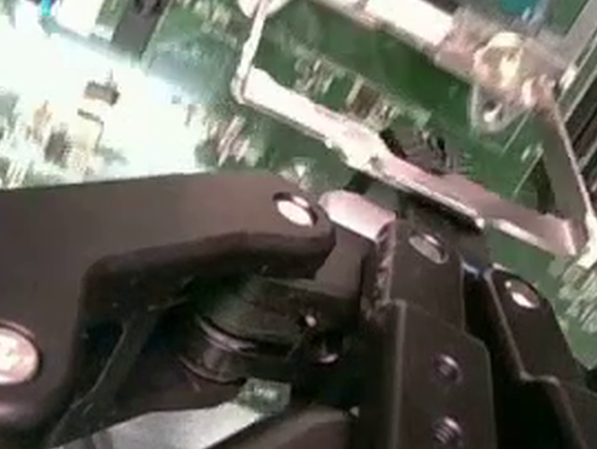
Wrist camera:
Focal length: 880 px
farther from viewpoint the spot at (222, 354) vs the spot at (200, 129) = the spot at (200, 129)
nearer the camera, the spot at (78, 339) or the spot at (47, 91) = the spot at (78, 339)
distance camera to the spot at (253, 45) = 18.2 centimeters
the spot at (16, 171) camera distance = 19.8 centimeters
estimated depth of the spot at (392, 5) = 17.7 centimeters
